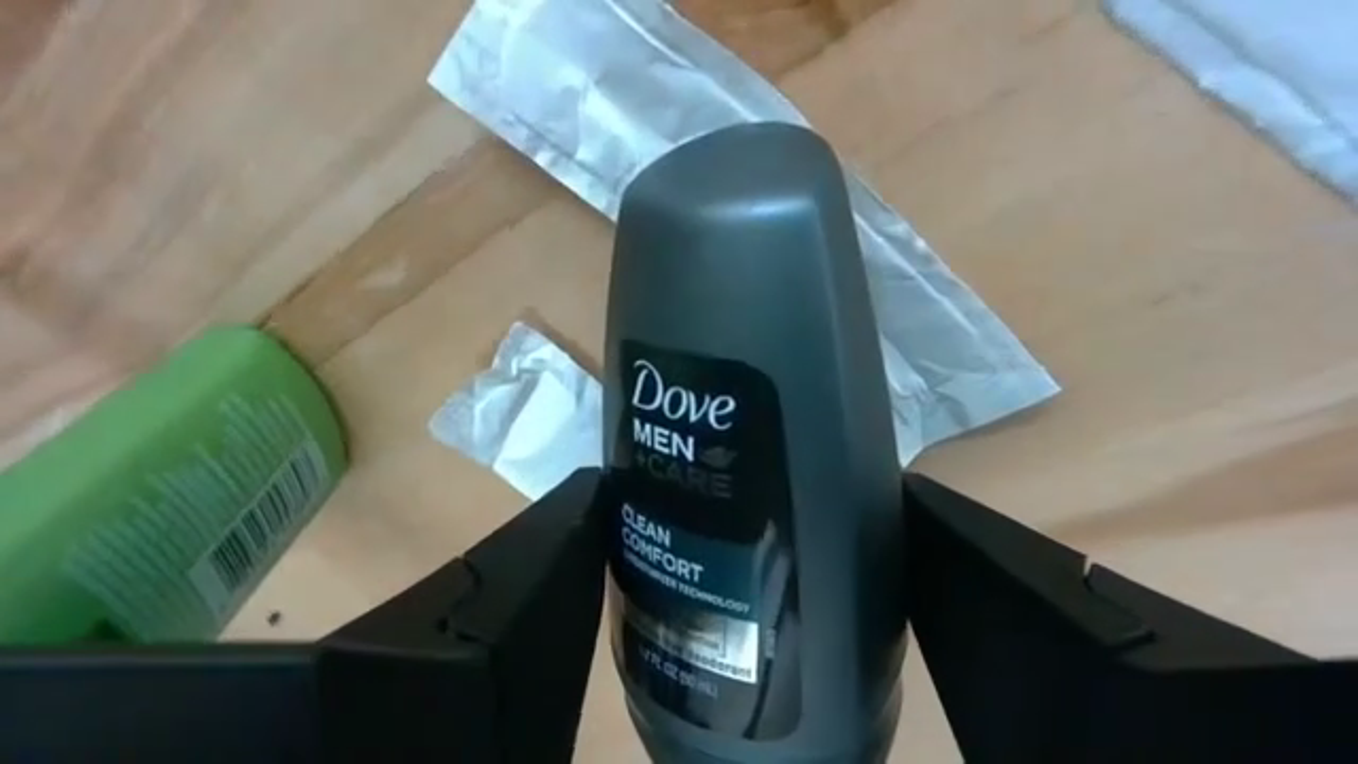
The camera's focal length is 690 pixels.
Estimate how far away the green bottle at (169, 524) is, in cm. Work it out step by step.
Physical span ≈ 3.5 cm
Edges: (88, 412), (233, 613)
Apparent span = √((233 − 88)² + (613 − 412)²) = 248 px
Distance from the camera = focal length × physical span ÷ apparent span = 690 × 3.5 ÷ 248 = 9.7 cm
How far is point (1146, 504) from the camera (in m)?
0.109
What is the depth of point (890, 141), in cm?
8.2
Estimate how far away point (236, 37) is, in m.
0.088
